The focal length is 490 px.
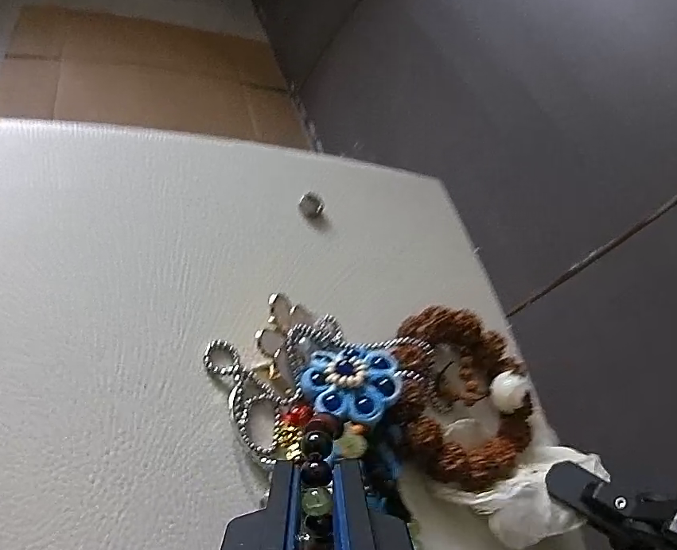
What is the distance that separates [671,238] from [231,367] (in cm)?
53.5

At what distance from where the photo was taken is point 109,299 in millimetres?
164

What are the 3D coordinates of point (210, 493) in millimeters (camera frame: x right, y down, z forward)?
(-42, 71, 145)

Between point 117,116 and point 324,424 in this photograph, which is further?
point 117,116

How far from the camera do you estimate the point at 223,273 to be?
198 mm

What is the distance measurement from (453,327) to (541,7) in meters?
0.63

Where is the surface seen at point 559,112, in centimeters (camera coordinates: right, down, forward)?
(30.3, -23.3, 60.4)

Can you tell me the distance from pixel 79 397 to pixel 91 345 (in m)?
0.02

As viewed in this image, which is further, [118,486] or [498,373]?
[498,373]

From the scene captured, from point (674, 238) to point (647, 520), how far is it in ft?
1.50

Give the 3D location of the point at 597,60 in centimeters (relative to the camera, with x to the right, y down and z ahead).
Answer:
(34.7, -30.1, 55.1)

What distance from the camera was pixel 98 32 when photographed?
93.3cm

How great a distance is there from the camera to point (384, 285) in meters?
0.25

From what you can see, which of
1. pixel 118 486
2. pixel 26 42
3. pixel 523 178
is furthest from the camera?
pixel 26 42

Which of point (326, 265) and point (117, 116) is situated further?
point (117, 116)

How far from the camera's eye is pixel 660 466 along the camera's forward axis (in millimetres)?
461

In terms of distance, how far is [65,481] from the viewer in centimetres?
12.2

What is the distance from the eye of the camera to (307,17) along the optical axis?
3.633ft

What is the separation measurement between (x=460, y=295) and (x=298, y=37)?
3.520ft

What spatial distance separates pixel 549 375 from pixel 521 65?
0.45 m

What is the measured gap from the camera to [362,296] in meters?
0.23

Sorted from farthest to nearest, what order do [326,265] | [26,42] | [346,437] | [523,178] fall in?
[26,42] → [523,178] → [326,265] → [346,437]

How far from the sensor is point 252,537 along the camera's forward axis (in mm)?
88
